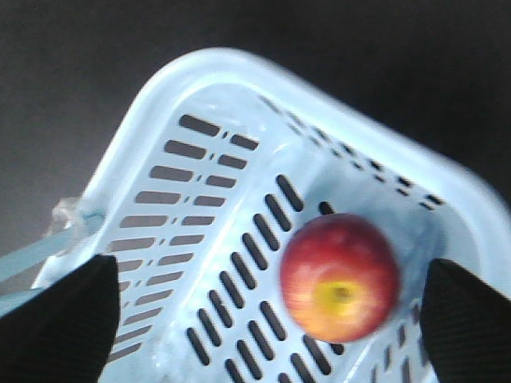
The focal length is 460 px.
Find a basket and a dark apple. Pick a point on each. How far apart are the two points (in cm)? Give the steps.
Basket: at (229, 152), depth ≈ 29.6 cm
Dark apple: at (338, 272), depth ≈ 28.0 cm
Gap across the image ≈ 10.0 cm
Depth gap = 29.6 − 28.0 = 1.6 cm
Distance = √(gap across the image² + depth gap²) = √(10.0² + 1.6²) = 10.1 cm
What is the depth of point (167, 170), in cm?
27.1
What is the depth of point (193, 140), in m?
0.265
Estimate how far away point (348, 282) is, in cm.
27.8
